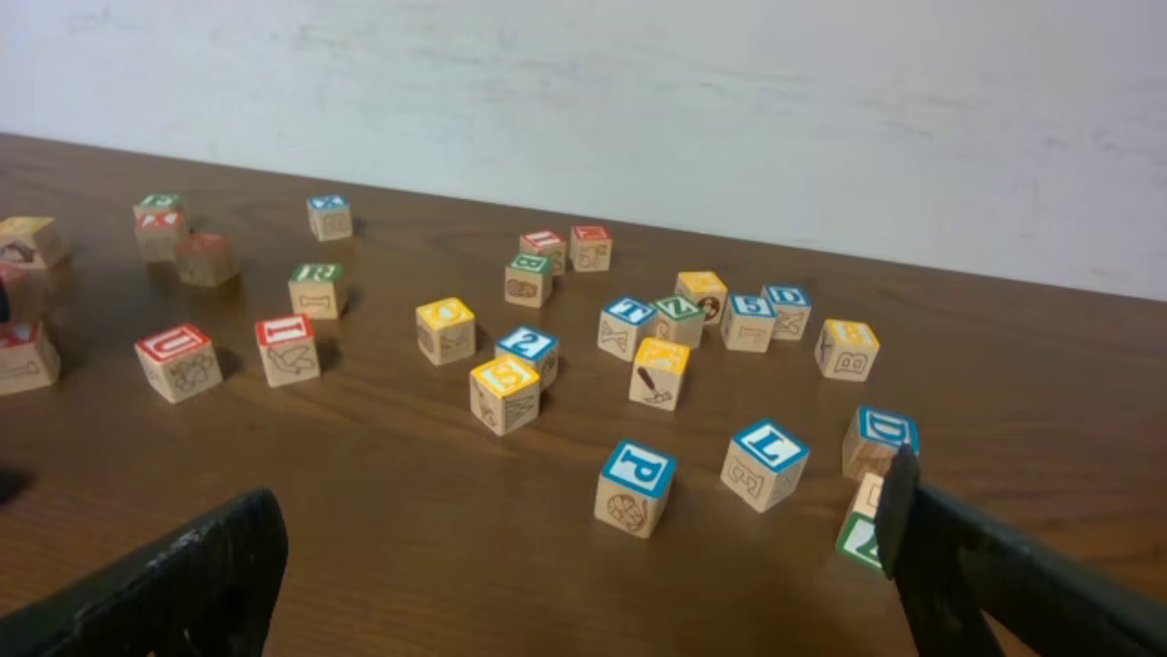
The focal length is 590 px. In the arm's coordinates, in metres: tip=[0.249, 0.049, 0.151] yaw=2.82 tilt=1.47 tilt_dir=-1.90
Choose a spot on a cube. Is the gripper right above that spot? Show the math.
Cube: pixel (639, 471)
Spot straight below the gripper: below the picture
Gap right in the picture ≈ 0.036 m
Gap up in the picture ≈ 0.148 m
Picture right, in the arm's axes = (cos(yaw), sin(yaw)) = (cos(2.82), sin(2.82)) = (-0.949, 0.316)
Picture up, in the arm's axes = (-sin(yaw), cos(yaw)) = (-0.316, -0.949)
Move = gap right × picture right + gap up × picture up = 0.036 × (-0.949, 0.316) + 0.148 × (-0.316, -0.949) = (-0.081, -0.129) m
Target = tip + move = (0.249, 0.049) + (-0.081, -0.129) = (0.168, -0.080) m
Length of the move = √((-0.081)² + (-0.129)²) = 0.152 m
Lined up (within 0.02 m)? 0.152 ≥ 0.02, so no
